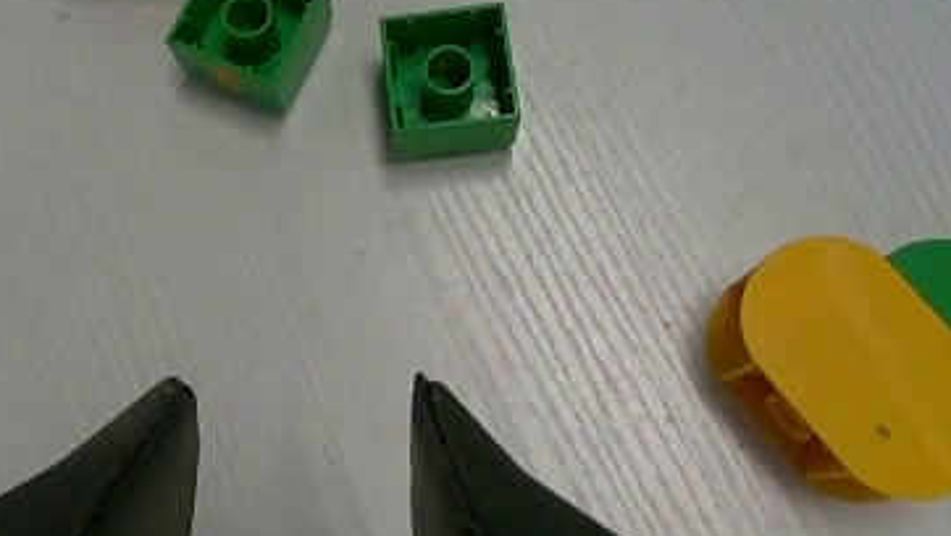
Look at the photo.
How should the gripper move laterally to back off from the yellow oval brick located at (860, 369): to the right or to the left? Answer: Left
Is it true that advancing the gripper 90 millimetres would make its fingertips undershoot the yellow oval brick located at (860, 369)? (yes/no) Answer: No
